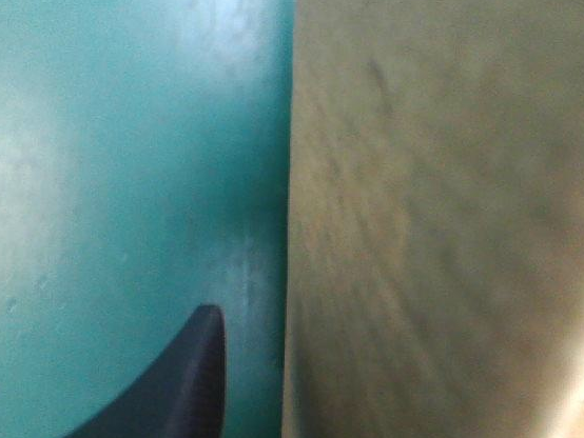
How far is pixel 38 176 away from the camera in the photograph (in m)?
0.176

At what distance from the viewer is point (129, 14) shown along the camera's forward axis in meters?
0.167

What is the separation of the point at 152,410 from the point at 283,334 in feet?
0.411

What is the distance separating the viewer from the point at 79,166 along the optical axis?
0.176 metres

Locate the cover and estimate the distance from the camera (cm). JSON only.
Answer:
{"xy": [77, 188], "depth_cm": 17.8}

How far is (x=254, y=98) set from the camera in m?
0.178

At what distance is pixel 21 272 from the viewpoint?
0.182 m

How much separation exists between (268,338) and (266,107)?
86 millimetres

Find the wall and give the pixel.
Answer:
(424, 242)

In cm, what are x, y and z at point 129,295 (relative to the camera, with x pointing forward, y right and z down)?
(18.8, -5.9, 2.8)

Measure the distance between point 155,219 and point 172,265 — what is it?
0.018m

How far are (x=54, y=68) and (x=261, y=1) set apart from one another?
7.2 cm

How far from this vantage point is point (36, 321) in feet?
0.614

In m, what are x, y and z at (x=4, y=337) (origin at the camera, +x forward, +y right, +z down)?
(0.187, -0.104, 0.043)

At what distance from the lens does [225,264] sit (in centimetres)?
19.0

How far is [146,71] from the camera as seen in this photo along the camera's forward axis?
0.172 m
